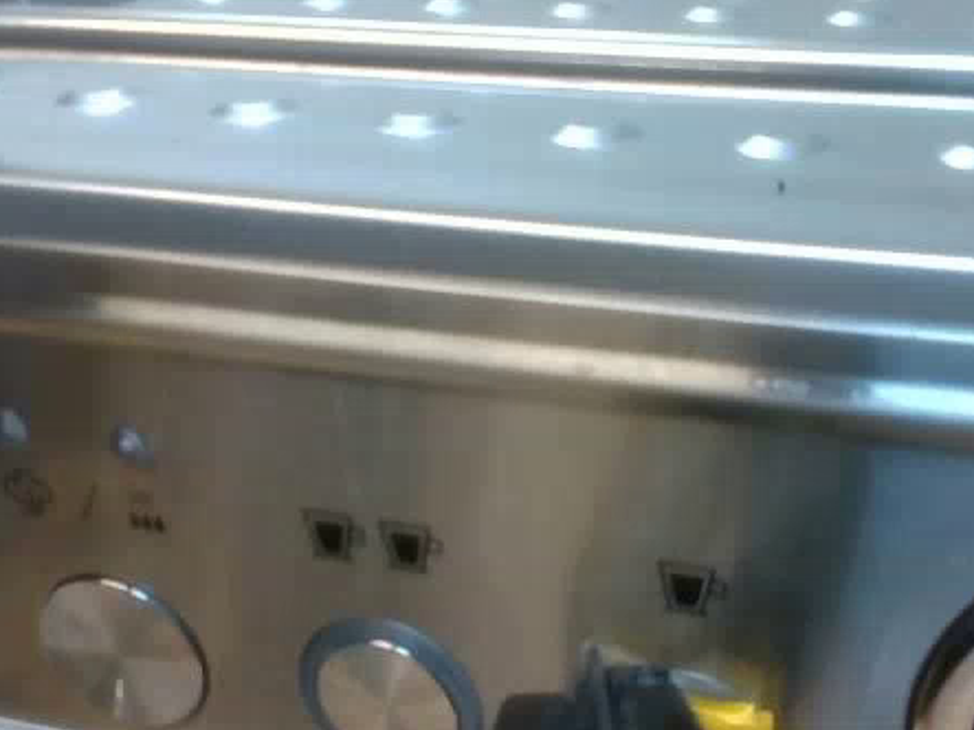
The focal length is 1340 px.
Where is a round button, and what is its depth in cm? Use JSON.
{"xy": [115, 640], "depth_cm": 15.2}
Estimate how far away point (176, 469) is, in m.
0.14
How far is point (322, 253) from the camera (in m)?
0.12
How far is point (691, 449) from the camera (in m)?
0.12
